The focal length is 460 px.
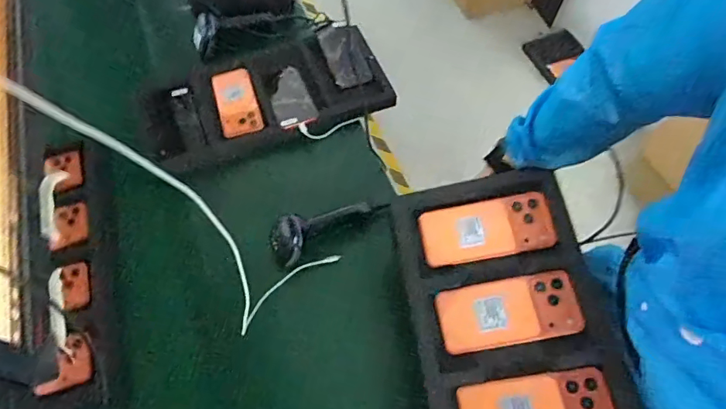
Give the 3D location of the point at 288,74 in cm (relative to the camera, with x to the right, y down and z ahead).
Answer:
(-15.1, -26.2, 92.8)

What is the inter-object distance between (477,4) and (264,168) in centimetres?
152.5

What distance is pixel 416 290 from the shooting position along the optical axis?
0.590 meters

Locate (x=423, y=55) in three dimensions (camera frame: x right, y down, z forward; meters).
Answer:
(0.330, -0.810, 2.496)

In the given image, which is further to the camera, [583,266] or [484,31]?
[484,31]

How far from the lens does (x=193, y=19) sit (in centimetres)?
97.1

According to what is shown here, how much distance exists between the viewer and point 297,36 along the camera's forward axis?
96.9 cm

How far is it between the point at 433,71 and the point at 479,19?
0.482 m

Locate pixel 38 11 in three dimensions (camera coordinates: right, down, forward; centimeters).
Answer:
(-59.2, -35.2, 83.8)

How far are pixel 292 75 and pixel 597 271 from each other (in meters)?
0.660

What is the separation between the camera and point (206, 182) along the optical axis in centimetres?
85.2

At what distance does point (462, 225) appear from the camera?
2.004 ft

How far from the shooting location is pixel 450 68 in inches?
98.46

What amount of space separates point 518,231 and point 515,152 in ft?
0.335

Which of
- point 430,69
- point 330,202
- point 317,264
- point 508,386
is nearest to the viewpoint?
point 508,386

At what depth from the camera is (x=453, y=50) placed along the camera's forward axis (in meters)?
2.421

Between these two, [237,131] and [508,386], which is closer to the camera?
[508,386]

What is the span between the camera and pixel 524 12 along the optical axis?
216.1 cm

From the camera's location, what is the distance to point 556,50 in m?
1.742

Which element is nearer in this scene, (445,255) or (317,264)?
(445,255)

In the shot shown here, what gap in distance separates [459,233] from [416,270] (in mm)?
76

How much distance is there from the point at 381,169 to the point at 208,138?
335mm

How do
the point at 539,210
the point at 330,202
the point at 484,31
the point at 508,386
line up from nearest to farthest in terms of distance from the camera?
the point at 508,386, the point at 539,210, the point at 330,202, the point at 484,31
